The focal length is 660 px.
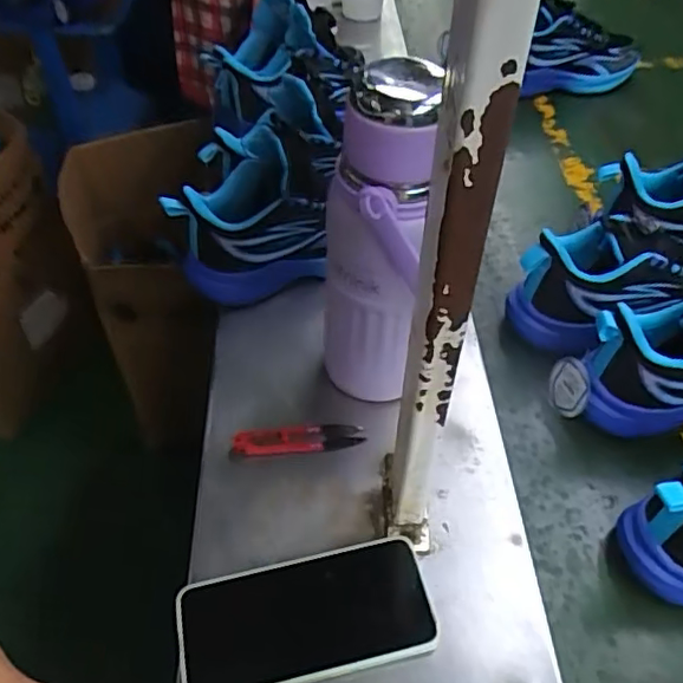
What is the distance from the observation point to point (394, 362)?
0.509m

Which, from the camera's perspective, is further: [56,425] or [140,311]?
[56,425]

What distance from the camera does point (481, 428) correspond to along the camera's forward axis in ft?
1.754

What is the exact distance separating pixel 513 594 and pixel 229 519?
0.205 metres

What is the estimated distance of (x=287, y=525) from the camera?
0.475 metres

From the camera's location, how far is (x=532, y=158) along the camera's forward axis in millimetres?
843

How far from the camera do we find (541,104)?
3.063ft

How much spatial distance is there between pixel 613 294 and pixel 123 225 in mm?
1011

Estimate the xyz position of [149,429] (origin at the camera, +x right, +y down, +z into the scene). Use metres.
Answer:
(-0.370, 0.170, 1.268)

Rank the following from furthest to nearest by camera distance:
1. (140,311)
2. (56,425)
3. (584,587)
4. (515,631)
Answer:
(56,425) > (140,311) > (584,587) > (515,631)

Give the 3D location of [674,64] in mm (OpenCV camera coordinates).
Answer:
(509, -424, 1018)

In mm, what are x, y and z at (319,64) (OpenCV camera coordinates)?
(-24, -309, 741)

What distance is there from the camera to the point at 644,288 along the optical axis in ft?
1.880

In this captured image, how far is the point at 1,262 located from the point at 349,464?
39.19 inches

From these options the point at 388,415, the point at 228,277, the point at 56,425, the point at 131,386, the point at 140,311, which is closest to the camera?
the point at 388,415

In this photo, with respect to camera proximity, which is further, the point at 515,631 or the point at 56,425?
the point at 56,425

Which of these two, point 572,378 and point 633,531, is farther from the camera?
point 572,378

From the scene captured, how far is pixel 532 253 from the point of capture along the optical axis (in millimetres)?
571

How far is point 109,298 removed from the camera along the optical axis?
1052 millimetres

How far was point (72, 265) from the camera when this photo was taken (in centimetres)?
137.9

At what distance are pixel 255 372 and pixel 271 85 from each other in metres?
0.322

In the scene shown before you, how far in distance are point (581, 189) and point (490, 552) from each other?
19.86 inches

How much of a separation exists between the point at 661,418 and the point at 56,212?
1.165m
